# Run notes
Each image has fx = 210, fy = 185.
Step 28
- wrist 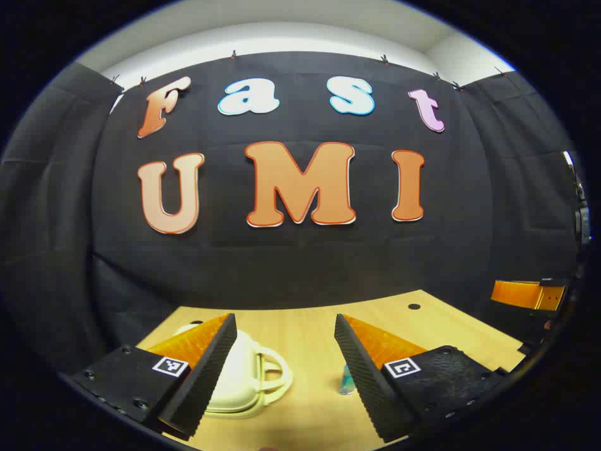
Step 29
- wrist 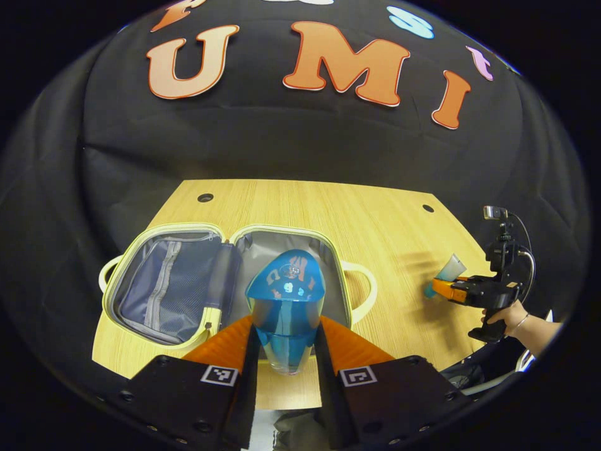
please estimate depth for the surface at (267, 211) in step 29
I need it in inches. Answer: About 24.6 inches.
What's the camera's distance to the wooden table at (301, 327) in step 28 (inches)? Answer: Its depth is about 27.0 inches.
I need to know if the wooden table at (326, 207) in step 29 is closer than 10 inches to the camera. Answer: No.
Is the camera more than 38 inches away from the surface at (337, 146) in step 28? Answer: No.
